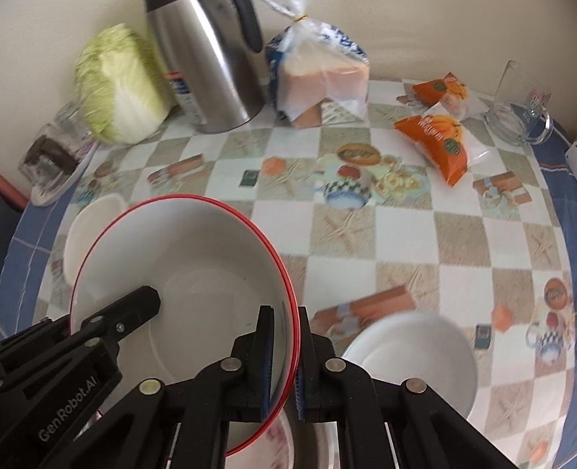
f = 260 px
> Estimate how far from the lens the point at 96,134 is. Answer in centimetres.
~32.3 centimetres
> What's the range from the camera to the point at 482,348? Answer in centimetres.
~18.6 centimetres
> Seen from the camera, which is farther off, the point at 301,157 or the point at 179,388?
the point at 301,157
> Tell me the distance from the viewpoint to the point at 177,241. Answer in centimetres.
~13.6 centimetres
